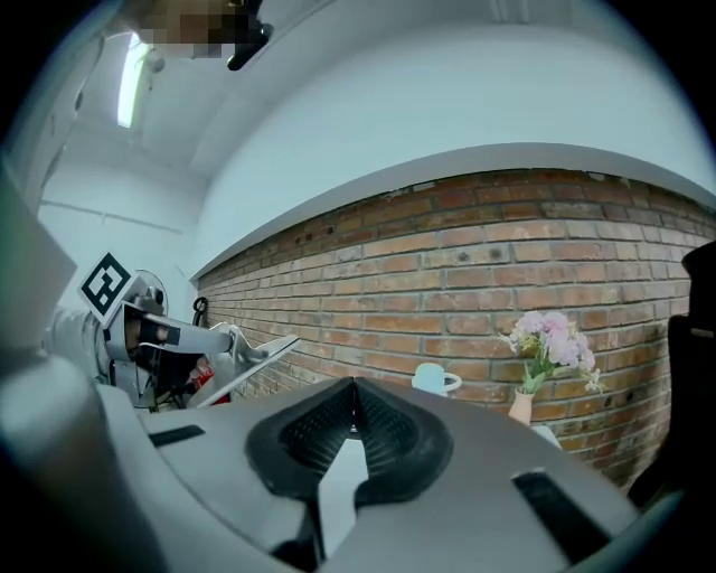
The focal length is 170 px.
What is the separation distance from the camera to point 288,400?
7.5 cm

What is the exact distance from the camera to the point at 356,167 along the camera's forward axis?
0.42 meters

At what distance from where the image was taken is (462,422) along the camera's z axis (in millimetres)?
53

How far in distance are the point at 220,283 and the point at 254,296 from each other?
70.9 cm

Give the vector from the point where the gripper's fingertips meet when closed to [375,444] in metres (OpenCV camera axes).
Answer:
(0.017, 0.040, -0.027)

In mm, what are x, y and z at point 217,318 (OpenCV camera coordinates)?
(-1235, 258, 1223)

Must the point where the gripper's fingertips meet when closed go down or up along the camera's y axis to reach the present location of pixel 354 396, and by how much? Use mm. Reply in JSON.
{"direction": "down", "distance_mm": 19}

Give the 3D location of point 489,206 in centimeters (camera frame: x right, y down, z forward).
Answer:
(35.2, -22.2, 36.1)

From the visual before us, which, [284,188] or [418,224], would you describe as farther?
[284,188]

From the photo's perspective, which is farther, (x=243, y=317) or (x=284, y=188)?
(x=243, y=317)

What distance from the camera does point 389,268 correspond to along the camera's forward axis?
1.618 feet

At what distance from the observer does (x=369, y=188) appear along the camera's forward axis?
462 mm

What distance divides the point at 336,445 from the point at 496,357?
0.43 m

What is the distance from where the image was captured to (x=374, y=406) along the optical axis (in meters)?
0.09

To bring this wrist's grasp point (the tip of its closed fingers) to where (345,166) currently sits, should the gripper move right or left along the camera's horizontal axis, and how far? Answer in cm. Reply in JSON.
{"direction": "left", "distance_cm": 3.3}

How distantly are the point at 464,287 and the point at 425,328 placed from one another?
0.15 m

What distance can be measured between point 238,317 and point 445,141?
1309 millimetres

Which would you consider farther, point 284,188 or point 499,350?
point 284,188

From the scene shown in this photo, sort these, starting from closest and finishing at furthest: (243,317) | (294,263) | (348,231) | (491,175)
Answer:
(491,175) < (348,231) < (294,263) < (243,317)

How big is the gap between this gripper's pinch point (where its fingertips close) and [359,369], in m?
0.45

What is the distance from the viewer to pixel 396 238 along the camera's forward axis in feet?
1.61

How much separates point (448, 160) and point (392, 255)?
0.975 ft

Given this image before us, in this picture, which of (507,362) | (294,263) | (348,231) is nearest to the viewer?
(507,362)

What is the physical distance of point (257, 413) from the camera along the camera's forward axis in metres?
0.06

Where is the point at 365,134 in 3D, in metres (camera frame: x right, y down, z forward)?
(0.022, -0.483, 0.421)

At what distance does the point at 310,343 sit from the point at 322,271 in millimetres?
278

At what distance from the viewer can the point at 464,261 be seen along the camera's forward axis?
0.39 metres
